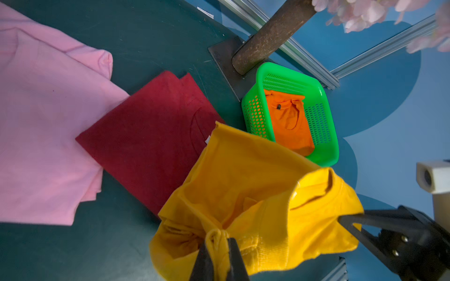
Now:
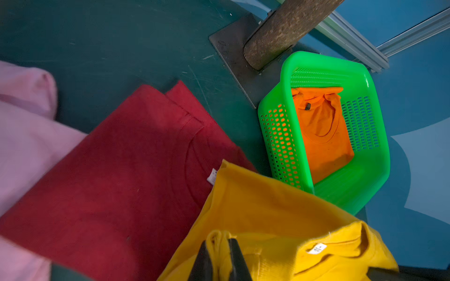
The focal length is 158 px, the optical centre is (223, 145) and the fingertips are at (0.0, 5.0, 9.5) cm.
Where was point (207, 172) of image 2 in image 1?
[204, 136]
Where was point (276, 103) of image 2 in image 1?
[254, 95]
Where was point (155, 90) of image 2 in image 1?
[173, 75]
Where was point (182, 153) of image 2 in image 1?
[188, 120]
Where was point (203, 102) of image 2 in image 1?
[203, 90]
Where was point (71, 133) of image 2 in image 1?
[121, 93]
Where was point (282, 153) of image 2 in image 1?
[258, 133]
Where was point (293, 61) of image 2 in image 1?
[264, 67]
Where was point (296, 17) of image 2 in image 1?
[266, 40]
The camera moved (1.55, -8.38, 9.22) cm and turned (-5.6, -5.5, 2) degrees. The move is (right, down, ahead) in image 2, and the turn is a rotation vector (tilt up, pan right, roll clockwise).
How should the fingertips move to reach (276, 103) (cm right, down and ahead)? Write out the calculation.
Same point in image 1: (254, 95)
Lens distortion: small, but non-square pixels can throw off triangulation
Depth ~ 24.1 cm
Right of the camera ~ 8.3 cm
Down from the camera ~ -6.0 cm
Offset = (right, down, depth) - fingertips = (8.3, -6.0, 24.1) - (0.0, 5.0, 9.5) = (8.3, -11.0, 14.6) cm
Between the fingers? no
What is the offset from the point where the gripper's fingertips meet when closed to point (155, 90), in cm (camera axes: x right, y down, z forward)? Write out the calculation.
Same point in image 1: (173, 75)
Lens distortion: small, but non-square pixels can throw off triangulation
Depth ~ 20.3 cm
Right of the camera ~ -8.7 cm
Down from the camera ~ -6.7 cm
Offset = (right, down, depth) - fingertips = (-8.7, -6.7, 20.3) - (0.0, 5.0, 9.5) = (-8.7, -11.7, 10.8) cm
Between the fingers? no
